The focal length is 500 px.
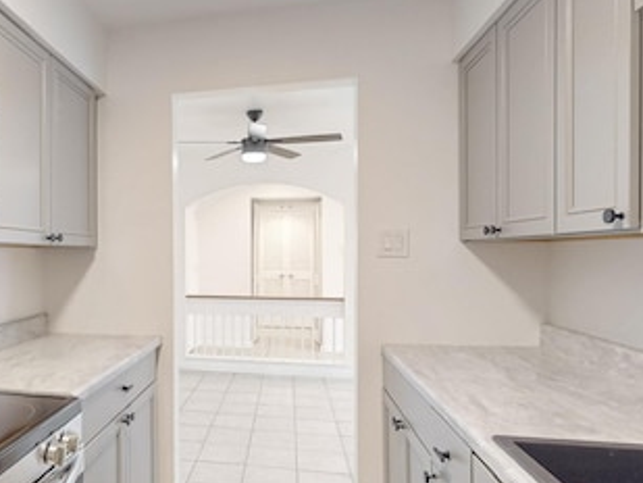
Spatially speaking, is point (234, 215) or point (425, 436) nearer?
point (425, 436)

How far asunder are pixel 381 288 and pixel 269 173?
12.2 feet

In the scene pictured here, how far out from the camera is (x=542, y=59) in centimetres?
168

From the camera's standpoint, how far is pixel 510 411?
1.40 m

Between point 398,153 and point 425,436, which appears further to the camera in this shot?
point 398,153

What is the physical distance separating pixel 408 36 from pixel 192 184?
4.01 m

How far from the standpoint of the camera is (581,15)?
1.48 meters

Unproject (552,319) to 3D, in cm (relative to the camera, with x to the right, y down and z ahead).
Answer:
(90, 33, 230)

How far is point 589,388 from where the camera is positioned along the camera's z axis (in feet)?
5.58

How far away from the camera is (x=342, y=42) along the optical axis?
2.34m

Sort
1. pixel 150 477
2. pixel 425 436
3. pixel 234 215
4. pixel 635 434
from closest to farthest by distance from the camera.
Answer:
1. pixel 635 434
2. pixel 425 436
3. pixel 150 477
4. pixel 234 215

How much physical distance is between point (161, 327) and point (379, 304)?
1025 millimetres

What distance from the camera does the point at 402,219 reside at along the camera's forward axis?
2.33 metres

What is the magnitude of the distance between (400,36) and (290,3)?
1.69 feet

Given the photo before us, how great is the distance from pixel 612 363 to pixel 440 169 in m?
0.97

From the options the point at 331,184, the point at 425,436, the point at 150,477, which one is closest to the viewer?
the point at 425,436

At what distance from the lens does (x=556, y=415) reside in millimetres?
1382

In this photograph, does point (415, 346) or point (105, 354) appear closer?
point (105, 354)

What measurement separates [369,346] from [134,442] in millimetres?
1084

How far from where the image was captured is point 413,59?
7.70 ft

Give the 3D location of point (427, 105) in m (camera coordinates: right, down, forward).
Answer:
(0.42, -0.60, 2.35)

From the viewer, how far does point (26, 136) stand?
5.35 feet

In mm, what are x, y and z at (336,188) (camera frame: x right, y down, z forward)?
(74, -612, 5957)
